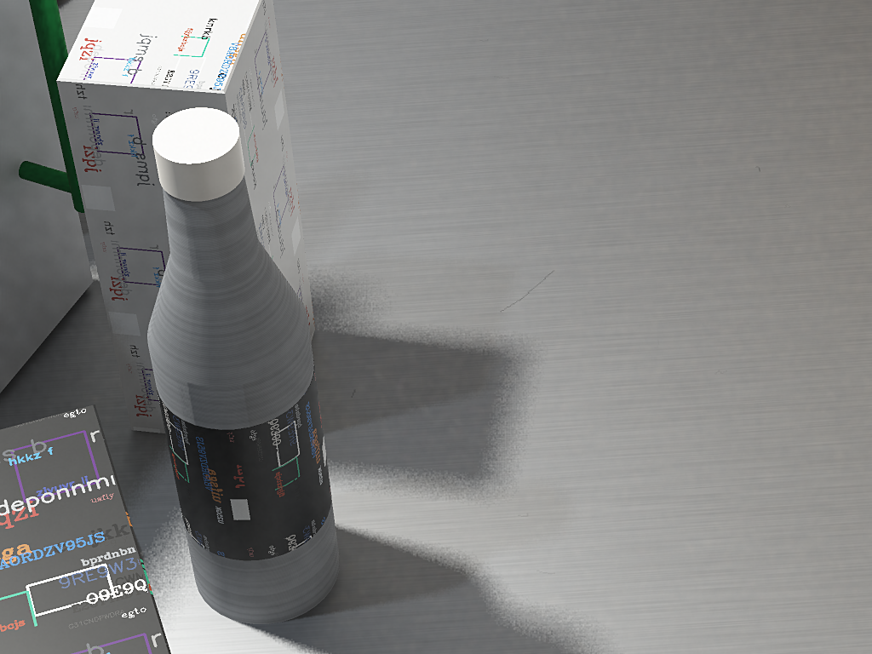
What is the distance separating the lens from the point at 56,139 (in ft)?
3.378

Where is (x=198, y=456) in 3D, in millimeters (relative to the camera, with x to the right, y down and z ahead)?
(-89, 48, 882)

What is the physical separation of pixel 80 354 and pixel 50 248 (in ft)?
0.167

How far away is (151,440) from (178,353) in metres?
0.180

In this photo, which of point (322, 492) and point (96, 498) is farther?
point (322, 492)

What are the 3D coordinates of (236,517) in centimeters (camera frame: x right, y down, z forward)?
(-7.7, 7.3, 90.2)

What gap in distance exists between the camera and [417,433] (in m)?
1.018

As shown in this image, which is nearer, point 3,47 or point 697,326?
point 3,47

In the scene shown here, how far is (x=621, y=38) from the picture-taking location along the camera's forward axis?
1.207 meters

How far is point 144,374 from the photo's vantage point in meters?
1.000

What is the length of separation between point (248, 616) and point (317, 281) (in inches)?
7.91

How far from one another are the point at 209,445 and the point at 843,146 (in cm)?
40.7

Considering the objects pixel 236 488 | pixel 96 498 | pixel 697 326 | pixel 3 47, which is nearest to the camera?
pixel 96 498

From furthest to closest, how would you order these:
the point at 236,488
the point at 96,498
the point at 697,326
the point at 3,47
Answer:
1. the point at 697,326
2. the point at 3,47
3. the point at 236,488
4. the point at 96,498

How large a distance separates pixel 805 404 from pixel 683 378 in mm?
54

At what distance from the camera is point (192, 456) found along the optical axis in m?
0.885

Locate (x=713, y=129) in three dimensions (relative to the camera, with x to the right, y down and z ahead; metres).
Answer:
(0.136, -0.097, 1.152)

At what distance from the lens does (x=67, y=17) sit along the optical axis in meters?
1.247

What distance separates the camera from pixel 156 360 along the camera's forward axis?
2.828 ft

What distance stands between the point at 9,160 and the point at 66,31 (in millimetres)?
254

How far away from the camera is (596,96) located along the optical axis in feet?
3.855

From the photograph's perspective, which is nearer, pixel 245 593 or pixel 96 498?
pixel 96 498

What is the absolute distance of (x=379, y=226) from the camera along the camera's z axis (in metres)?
1.115
